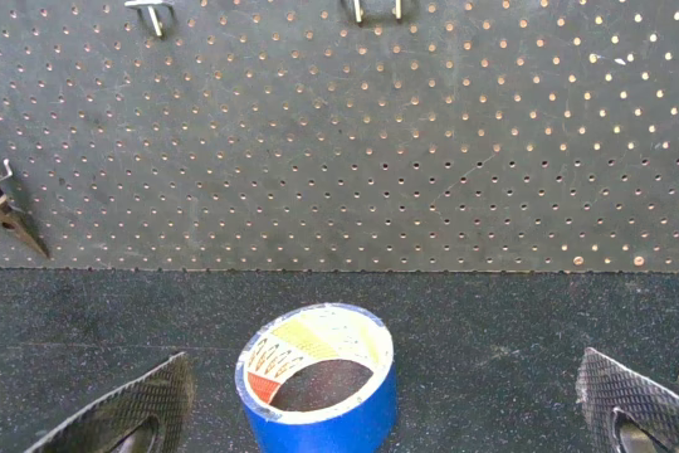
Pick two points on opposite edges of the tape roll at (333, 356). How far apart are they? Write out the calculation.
Physical size ≈ 9.1 cm
Opposite edges: (235, 378), (395, 378)
Size in the image = 395 − 235 = 160 px
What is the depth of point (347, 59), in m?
0.304
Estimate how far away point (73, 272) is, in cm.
41.8
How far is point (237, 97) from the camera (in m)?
0.326
